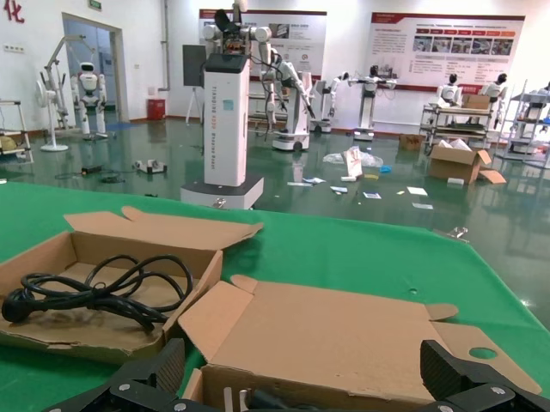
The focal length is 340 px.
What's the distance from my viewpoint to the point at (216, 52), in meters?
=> 2.460 meters
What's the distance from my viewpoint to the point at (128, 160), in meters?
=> 4.572 meters
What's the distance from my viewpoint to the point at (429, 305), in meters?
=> 0.479 meters
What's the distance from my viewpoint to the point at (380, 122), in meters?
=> 6.691 meters
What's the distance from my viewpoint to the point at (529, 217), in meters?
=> 3.378 meters
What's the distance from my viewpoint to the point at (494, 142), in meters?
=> 6.187 meters
